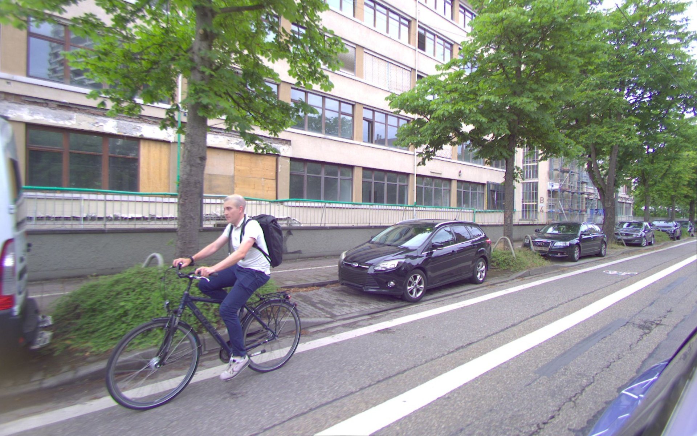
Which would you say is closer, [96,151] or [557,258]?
[557,258]

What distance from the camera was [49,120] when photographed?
14.2 m

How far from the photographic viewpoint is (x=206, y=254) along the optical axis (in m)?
3.40

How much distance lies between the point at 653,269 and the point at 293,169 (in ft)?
65.8

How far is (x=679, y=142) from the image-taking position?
22.8 m

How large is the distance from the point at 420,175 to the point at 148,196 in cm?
2010

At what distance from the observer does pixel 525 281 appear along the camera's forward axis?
8891 mm

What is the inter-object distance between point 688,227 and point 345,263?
121 feet

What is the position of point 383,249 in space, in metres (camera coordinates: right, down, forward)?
(0.78, 0.67, 7.19)

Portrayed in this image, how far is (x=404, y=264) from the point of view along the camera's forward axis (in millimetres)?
6635

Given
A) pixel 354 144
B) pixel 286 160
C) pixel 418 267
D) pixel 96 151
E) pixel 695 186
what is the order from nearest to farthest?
pixel 418 267 → pixel 96 151 → pixel 286 160 → pixel 354 144 → pixel 695 186

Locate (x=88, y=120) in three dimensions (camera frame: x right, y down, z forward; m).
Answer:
(-10.62, -3.75, 14.95)

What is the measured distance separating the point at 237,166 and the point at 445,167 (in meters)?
18.7

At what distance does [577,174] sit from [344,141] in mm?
33312

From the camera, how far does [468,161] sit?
33821 millimetres

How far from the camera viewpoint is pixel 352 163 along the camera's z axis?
24.3 m

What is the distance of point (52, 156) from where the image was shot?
47.4 ft

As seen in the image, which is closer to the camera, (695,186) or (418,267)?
(418,267)

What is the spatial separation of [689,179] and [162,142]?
1556 inches

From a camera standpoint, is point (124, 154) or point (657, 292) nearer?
point (657, 292)

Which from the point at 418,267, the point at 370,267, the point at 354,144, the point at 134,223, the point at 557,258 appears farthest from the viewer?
the point at 354,144

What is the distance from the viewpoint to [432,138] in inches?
504

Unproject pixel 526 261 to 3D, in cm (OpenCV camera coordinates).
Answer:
(529, 132, 1041)
